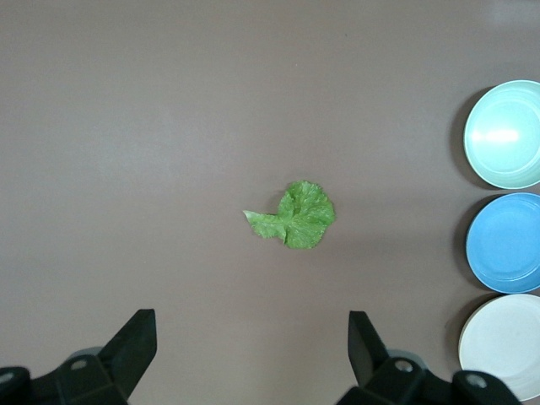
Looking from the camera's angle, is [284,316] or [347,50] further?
[284,316]

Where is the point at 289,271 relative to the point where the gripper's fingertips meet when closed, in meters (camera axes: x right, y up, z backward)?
(0.044, -0.066, -0.480)

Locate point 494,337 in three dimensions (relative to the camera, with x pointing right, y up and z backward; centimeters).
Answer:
(45.2, -26.6, -65.9)

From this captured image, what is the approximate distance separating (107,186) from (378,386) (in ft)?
2.080

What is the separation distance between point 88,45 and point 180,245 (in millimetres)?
402

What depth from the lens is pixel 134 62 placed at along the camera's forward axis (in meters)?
0.596

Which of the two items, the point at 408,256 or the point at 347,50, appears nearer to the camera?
the point at 347,50

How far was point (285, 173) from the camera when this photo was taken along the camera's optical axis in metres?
0.624

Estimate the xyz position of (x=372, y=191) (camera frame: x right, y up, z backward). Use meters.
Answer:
(0.193, 0.029, -0.632)

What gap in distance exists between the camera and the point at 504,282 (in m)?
0.643

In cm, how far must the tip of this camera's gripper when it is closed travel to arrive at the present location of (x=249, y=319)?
51.6

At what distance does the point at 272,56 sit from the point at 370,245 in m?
0.405

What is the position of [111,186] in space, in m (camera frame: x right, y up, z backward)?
(-0.306, 0.037, -0.619)

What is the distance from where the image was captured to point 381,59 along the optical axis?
605 mm

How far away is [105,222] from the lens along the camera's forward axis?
625mm

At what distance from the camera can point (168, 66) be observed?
1.962 feet

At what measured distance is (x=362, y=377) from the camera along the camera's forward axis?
4.84 inches

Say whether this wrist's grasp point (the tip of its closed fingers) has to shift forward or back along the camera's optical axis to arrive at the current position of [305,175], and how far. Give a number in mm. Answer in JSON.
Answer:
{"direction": "forward", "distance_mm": 462}

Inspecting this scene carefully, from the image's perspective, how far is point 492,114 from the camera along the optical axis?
611 mm

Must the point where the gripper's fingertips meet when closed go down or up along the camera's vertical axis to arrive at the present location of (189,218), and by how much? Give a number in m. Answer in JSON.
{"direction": "up", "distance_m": 0.038}

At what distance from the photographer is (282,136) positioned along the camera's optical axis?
61.6 cm

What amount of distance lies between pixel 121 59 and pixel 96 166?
0.203 meters

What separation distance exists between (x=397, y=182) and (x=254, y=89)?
0.325 m

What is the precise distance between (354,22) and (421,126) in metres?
0.231
